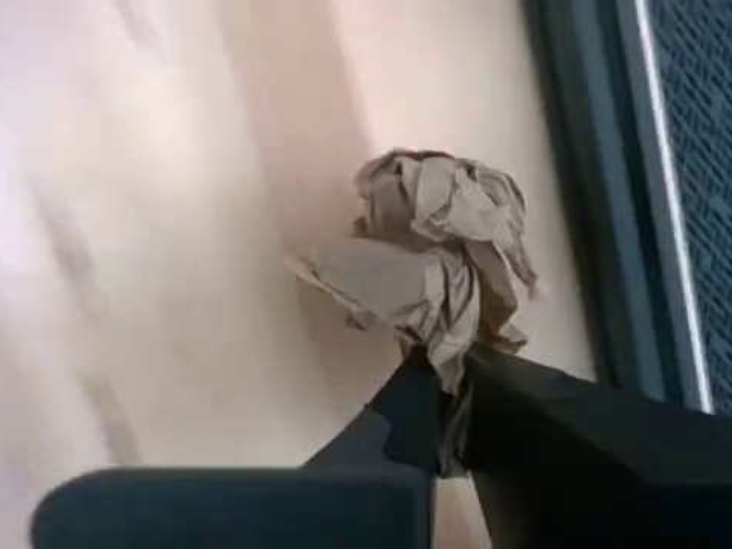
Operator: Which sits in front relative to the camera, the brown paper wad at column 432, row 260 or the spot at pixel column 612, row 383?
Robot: The brown paper wad at column 432, row 260.
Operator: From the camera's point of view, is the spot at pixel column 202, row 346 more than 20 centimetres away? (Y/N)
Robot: N.
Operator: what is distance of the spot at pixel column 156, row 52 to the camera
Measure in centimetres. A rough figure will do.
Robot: Roughly 11 centimetres.
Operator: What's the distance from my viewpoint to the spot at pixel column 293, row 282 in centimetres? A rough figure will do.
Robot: Roughly 12 centimetres.
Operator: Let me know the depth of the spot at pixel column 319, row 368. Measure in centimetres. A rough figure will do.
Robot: Roughly 13 centimetres.
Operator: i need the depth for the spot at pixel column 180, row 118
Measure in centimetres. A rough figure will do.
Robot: Roughly 11 centimetres.
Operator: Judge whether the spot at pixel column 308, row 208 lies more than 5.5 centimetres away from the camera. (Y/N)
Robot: Y.
